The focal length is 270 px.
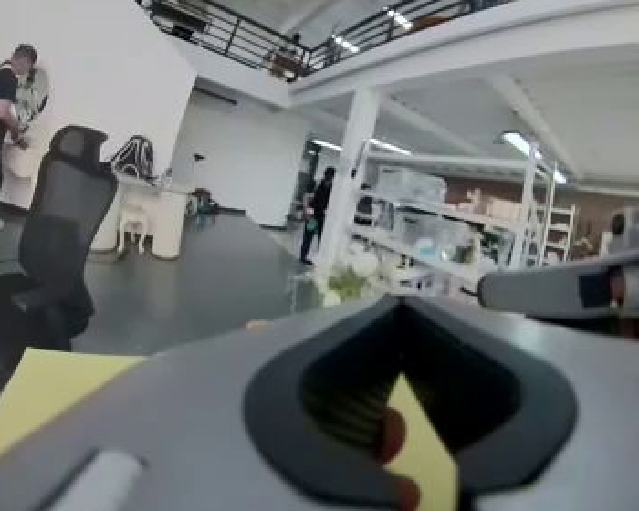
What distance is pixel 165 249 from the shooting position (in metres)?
2.913

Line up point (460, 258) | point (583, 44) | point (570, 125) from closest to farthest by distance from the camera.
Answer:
point (583, 44) → point (460, 258) → point (570, 125)

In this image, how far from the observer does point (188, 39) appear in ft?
11.948

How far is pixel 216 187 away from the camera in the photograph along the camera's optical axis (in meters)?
5.349

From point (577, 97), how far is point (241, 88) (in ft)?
16.158

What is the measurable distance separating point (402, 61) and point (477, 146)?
303.9 centimetres

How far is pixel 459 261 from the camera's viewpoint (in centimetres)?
213.0

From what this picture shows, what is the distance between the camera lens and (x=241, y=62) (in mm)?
3886

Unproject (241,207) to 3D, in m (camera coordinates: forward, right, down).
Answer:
(5.734, -1.610, -0.930)

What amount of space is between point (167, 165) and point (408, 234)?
2.665 meters

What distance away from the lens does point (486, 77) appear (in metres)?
1.672

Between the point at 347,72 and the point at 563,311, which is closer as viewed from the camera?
the point at 563,311

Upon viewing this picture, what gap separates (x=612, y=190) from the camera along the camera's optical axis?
12.228 feet

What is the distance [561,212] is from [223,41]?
7.929 metres

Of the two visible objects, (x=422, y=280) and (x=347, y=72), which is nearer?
(x=422, y=280)

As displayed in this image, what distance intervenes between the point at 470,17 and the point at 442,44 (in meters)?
0.383

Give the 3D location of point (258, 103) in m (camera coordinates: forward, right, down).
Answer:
(5.030, -1.371, -2.939)

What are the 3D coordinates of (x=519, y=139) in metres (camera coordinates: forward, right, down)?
(2.695, 2.565, -1.371)

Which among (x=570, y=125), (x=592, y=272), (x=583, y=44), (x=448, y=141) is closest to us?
(x=592, y=272)

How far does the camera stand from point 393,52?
2227 mm

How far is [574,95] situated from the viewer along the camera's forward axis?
70.78 inches

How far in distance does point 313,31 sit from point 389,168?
4.611 metres

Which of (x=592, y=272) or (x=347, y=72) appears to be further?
(x=347, y=72)
